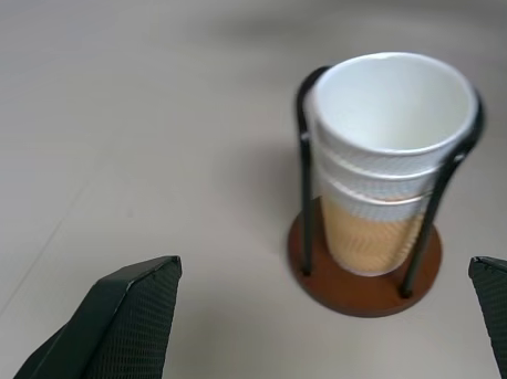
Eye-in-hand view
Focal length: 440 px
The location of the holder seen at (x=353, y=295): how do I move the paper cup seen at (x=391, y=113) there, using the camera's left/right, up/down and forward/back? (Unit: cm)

1.4 centimetres left, then 10.4 centimetres down, then 4.0 centimetres forward

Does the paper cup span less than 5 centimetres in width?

no

